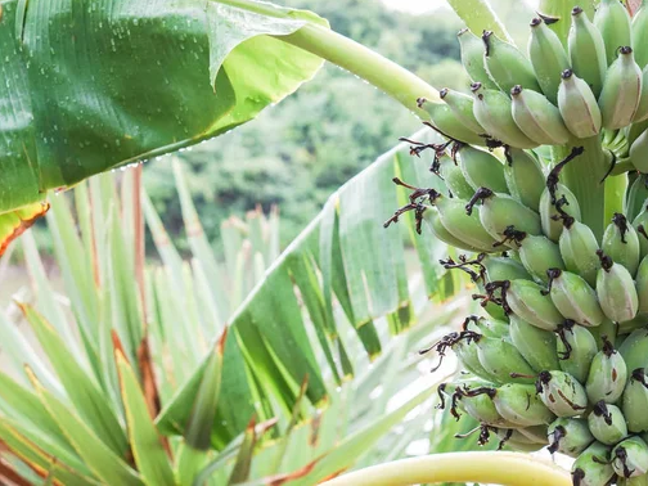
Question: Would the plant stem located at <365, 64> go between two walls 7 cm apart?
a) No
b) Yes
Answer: b)

